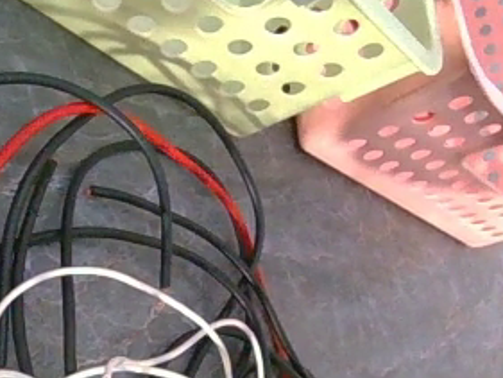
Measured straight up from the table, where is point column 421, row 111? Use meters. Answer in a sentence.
Relative to the table, the height of point column 421, row 111 is 0.057m.
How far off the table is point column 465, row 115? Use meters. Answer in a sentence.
Point column 465, row 115 is 0.069m above the table.
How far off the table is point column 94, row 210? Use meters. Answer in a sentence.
Point column 94, row 210 is 0.000m above the table.
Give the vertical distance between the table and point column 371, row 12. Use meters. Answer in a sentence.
Point column 371, row 12 is 0.082m above the table.
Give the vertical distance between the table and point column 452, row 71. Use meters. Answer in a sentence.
Point column 452, row 71 is 0.076m above the table.
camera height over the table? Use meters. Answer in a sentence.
The lens's height over the table is 0.152m.
